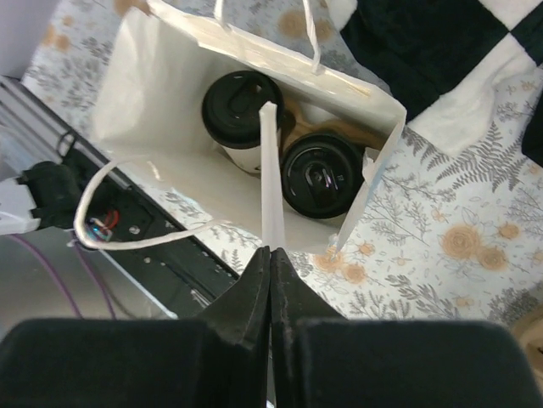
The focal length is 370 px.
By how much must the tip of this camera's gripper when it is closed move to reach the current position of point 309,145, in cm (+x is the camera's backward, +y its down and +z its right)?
(-21.2, -7.7, 3.7)

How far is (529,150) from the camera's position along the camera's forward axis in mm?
418

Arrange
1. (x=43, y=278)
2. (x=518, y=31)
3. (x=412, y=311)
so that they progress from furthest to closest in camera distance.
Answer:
(x=43, y=278) → (x=412, y=311) → (x=518, y=31)

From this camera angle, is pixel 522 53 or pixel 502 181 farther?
pixel 502 181

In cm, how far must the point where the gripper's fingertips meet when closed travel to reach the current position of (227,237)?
42.1

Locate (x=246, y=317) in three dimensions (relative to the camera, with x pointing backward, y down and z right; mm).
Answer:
(-78, 24, -5)

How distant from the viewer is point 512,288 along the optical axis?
45.2 cm

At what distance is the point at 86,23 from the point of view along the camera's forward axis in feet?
2.003

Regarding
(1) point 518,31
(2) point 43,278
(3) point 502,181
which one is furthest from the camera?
(2) point 43,278

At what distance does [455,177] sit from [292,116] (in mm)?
221

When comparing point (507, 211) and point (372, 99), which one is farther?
point (507, 211)

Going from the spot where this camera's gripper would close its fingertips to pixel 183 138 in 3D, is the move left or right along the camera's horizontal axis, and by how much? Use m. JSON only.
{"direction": "left", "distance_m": 0.095}

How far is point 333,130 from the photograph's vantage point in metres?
0.442

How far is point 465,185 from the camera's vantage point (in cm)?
46.0

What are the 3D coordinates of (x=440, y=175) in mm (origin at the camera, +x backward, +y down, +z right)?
(-467, -36, 217)

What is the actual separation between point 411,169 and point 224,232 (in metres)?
0.284

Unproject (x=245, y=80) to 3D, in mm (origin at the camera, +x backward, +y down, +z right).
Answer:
(-385, -129, -27)

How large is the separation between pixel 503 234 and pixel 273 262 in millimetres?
437

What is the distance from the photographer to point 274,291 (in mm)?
96

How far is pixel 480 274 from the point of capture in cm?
46.2

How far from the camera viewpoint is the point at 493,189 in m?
0.451

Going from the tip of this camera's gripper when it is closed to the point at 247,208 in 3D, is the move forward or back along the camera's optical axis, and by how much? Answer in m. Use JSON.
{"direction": "forward", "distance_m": 0.191}

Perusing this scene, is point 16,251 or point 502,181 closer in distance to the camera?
point 502,181

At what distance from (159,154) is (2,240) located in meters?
0.557

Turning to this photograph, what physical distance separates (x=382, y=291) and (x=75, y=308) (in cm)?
53.8

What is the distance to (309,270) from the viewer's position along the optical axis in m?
0.530

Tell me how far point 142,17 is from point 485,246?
1.492 ft
